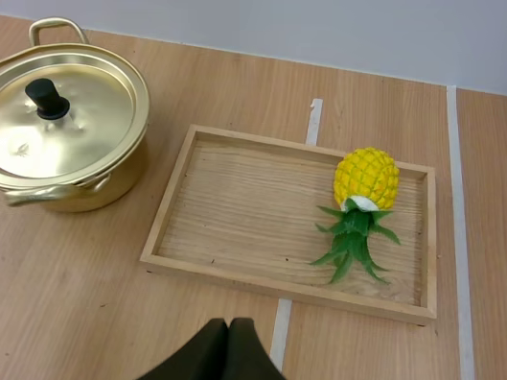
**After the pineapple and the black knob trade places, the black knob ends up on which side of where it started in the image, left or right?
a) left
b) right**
b)

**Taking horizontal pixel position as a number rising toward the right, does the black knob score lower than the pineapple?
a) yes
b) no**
a)

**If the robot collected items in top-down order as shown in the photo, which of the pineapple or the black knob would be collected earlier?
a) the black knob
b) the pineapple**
a)

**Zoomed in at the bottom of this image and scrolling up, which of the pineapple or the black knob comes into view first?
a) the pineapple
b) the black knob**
a)

